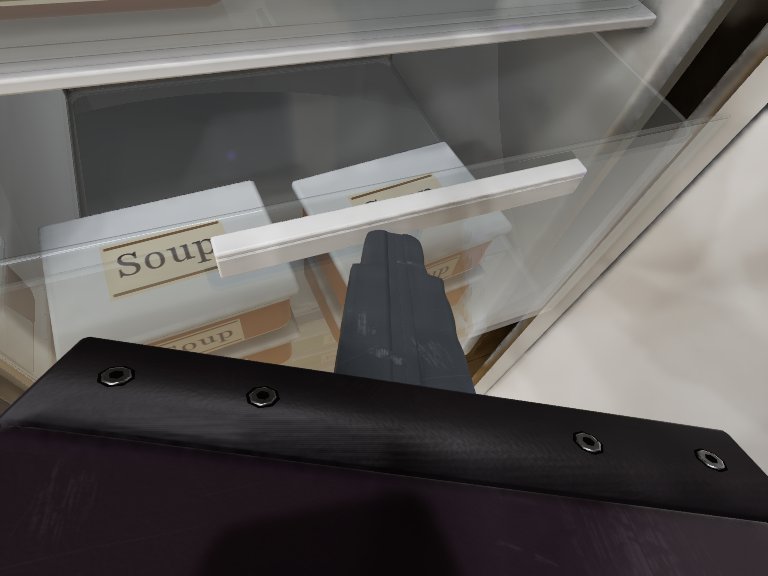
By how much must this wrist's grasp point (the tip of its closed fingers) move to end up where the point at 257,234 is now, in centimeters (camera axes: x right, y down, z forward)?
(-5.7, -1.2, 1.4)

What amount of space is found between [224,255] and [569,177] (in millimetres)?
184

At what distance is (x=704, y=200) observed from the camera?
1.096 feet

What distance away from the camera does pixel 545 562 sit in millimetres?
51

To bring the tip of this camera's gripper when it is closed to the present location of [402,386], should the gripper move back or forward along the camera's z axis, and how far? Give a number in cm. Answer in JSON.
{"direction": "back", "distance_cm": 10.9}

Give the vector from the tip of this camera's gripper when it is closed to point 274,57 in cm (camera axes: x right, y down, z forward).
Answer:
(-5.8, -10.7, 5.2)

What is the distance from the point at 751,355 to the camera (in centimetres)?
38.0

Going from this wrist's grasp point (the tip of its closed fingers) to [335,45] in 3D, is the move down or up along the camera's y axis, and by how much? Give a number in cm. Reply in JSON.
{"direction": "up", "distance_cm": 11.9}

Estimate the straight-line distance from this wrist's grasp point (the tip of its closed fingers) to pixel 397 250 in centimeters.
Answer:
2.2

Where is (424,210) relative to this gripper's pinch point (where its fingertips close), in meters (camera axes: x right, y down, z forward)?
(0.018, -0.026, 0.038)

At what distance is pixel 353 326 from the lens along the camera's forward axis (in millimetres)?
111

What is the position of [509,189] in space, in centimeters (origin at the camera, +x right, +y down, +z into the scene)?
(6.5, -5.1, 23.8)

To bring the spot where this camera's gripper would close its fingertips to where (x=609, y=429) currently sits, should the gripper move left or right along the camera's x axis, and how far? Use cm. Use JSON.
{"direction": "right", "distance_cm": 3.5}

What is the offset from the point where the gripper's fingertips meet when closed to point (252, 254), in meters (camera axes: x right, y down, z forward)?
(-0.059, -0.003, 0.014)

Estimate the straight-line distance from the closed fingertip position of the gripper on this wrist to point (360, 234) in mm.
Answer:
39

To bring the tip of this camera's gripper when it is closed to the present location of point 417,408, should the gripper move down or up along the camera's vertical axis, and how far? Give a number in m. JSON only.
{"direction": "down", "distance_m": 0.030}

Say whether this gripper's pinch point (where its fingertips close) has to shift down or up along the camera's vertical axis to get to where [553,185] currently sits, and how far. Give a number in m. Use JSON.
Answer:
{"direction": "up", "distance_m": 0.045}

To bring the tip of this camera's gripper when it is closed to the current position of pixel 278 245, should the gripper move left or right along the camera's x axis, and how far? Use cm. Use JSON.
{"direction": "left", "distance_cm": 4.8}
